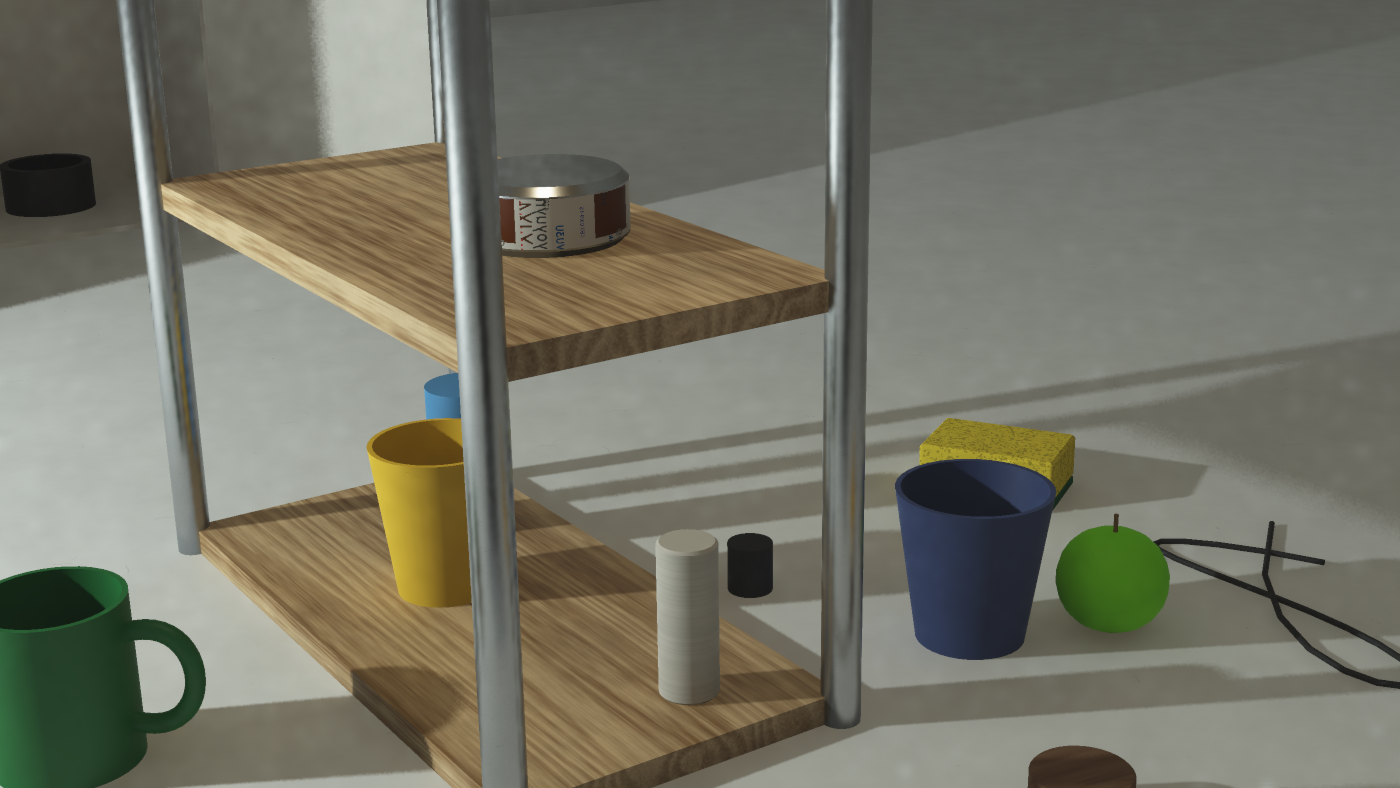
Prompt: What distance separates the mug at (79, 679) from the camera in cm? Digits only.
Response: 88.1

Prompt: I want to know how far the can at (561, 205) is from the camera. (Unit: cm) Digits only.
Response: 90.6

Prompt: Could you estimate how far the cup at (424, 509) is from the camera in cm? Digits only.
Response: 102.0

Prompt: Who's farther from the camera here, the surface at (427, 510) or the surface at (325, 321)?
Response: surface at (325, 321)

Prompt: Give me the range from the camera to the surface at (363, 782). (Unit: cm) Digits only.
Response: 90.2

